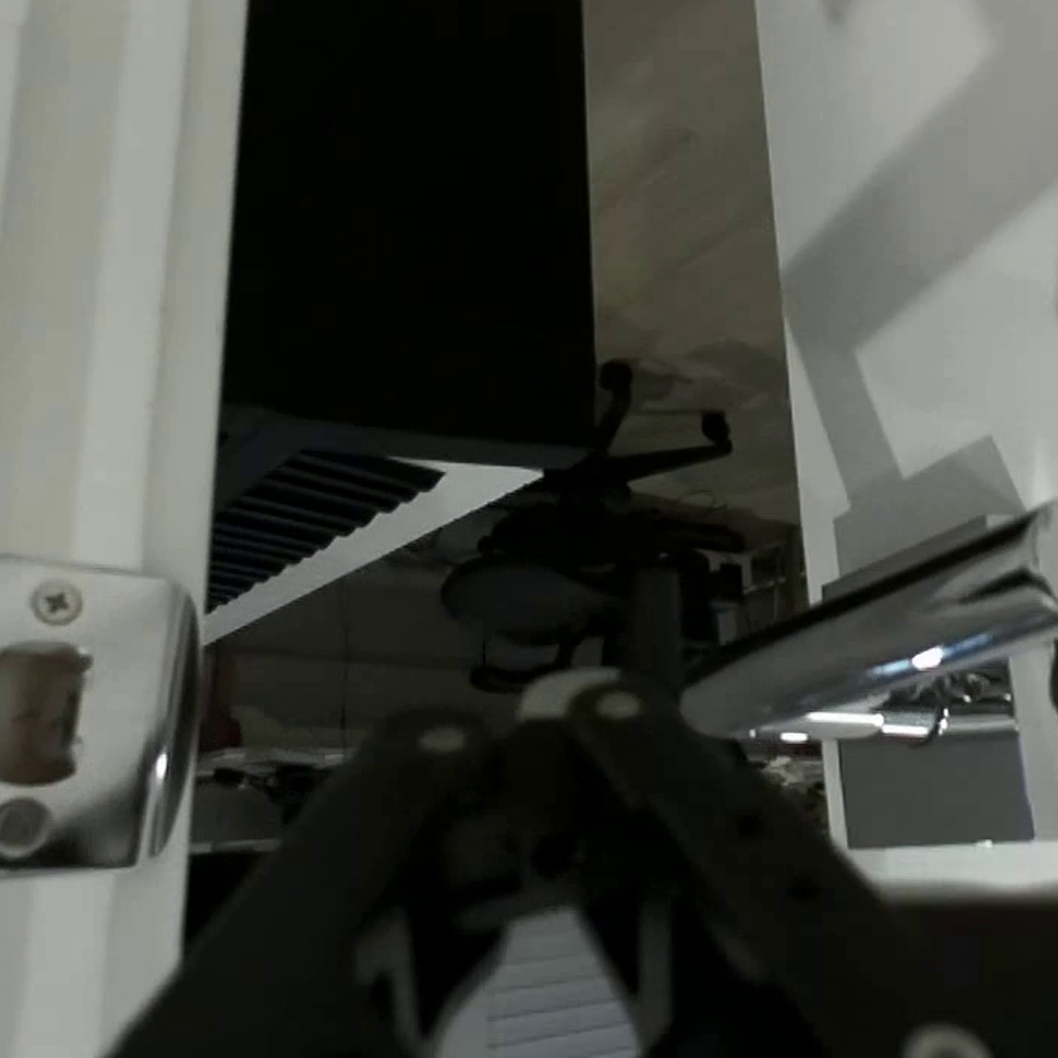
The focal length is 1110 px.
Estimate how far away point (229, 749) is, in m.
3.028
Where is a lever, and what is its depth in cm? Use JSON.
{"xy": [917, 618], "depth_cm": 17.3}
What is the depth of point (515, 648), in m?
3.869
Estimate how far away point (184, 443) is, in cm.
24.4
